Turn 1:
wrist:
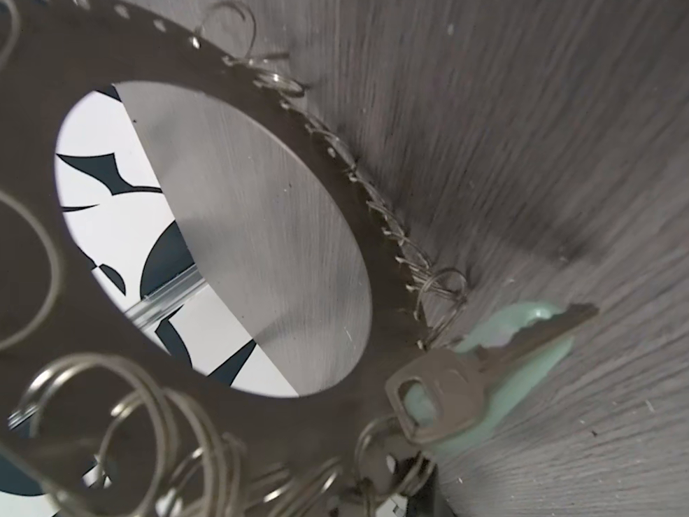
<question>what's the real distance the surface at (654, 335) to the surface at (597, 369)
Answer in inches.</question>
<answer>1.1 inches.</answer>
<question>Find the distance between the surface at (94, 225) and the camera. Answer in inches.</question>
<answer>25.0 inches.</answer>
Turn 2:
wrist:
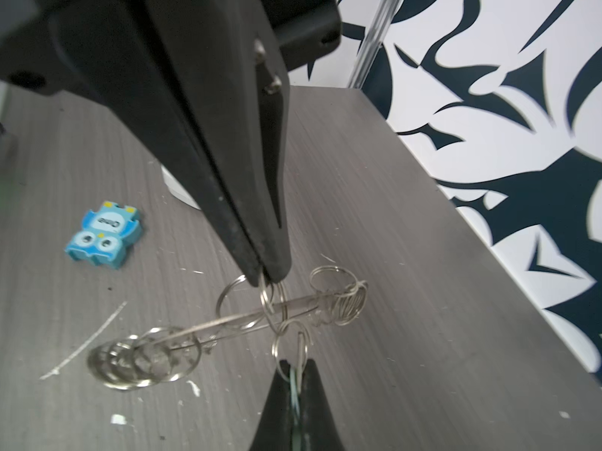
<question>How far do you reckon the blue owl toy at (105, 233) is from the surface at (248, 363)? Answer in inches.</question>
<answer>8.0 inches.</answer>
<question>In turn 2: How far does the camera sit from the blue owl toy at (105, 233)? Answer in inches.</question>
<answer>10.7 inches.</answer>
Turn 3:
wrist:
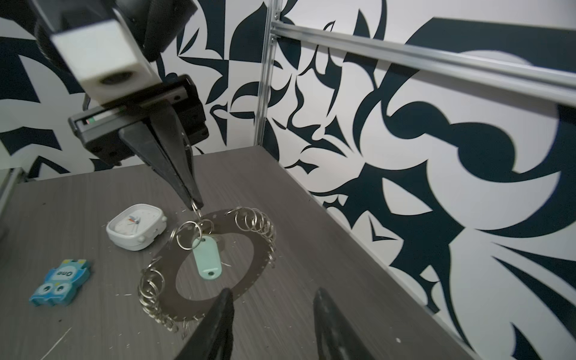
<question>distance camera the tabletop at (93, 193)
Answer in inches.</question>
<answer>20.4 inches.</answer>
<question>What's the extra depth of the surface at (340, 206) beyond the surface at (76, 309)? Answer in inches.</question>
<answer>11.4 inches.</answer>
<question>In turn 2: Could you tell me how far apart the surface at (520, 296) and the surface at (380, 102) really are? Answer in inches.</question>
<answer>20.7 inches.</answer>
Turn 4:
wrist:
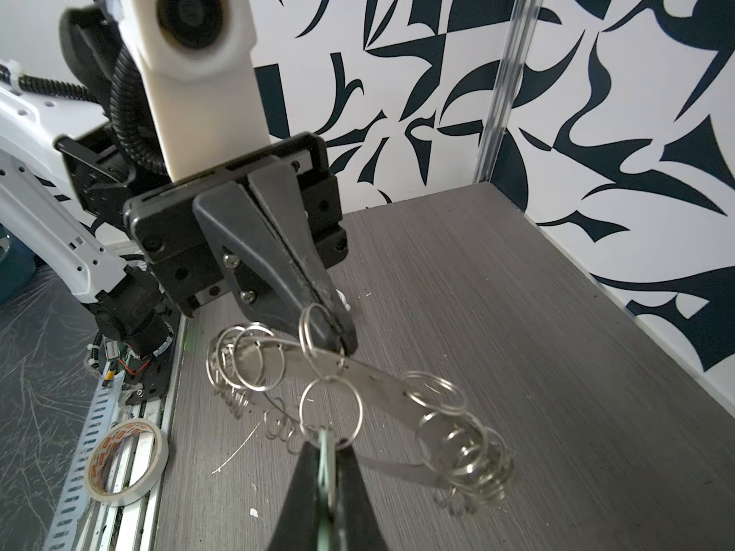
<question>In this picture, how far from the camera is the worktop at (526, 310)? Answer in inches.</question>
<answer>21.3 inches.</answer>
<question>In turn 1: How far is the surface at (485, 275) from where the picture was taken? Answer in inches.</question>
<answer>6.0 inches.</answer>
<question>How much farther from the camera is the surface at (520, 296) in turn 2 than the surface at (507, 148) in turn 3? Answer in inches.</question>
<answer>4.4 inches.</answer>
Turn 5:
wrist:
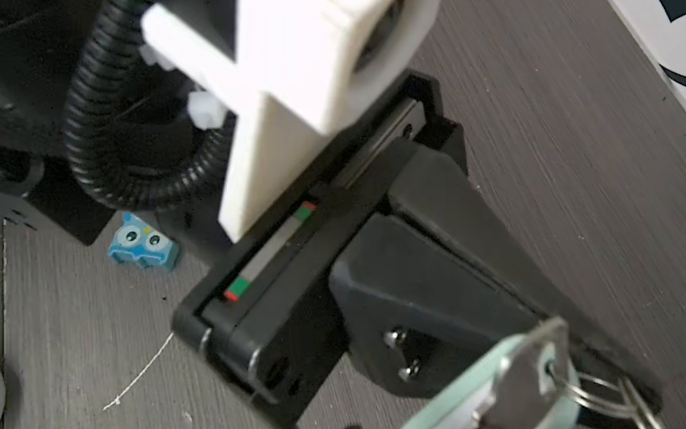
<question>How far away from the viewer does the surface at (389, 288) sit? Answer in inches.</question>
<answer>4.8 inches.</answer>
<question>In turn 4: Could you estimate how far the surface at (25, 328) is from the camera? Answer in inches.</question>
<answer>19.5 inches.</answer>
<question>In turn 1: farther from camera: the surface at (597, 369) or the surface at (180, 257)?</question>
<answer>The surface at (180, 257).</answer>
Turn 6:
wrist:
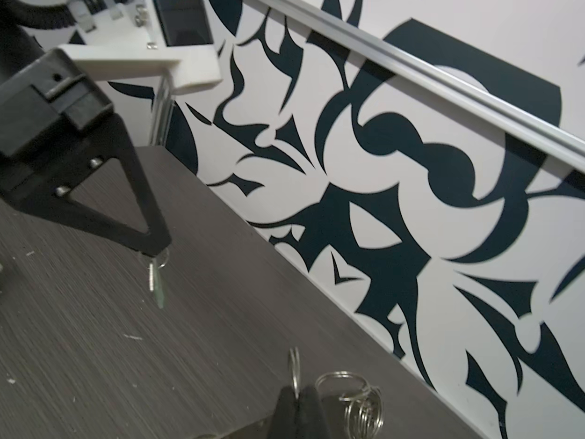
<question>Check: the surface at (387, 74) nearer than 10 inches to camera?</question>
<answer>No.</answer>
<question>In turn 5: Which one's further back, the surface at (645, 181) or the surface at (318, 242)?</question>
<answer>The surface at (645, 181).</answer>
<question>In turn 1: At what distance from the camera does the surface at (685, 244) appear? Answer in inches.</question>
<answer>3.6 inches.</answer>
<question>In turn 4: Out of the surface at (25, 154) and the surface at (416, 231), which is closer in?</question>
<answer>The surface at (25, 154).</answer>
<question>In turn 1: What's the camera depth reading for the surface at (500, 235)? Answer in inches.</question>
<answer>5.3 inches.</answer>
